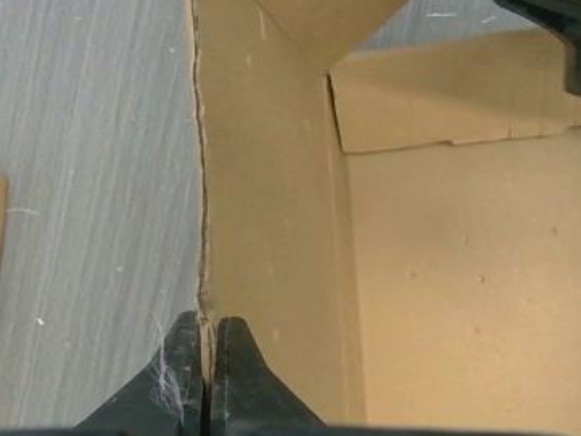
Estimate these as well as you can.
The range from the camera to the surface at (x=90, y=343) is 429 mm.
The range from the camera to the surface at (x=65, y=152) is 443 mm.
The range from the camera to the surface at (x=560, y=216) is 363 mm.
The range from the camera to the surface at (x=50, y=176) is 445 mm.
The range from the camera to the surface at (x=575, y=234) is 361 mm.
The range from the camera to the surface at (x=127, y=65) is 437 mm.
